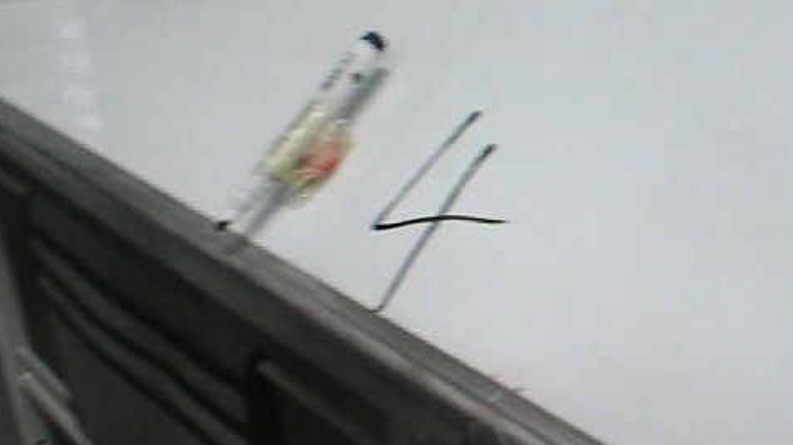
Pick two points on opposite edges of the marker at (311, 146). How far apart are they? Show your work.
Physical span ≈ 11.7 cm
Edge pixels: (245, 231), (379, 61)
Span in the image = √((379 − 245)² + (231 − 61)²) = 216 px
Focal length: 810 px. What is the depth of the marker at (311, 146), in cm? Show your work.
Distance from the camera = focal length × physical span / span in the image = 810 × 11.7 / 216 = 43.9 cm
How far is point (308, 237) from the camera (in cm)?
41.8
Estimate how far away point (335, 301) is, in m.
0.39
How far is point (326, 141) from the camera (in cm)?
42.7
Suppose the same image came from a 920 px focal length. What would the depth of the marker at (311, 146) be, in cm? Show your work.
Distance from the camera = focal length × physical span / span in the image = 920 × 11.7 / 216 = 49.8 cm
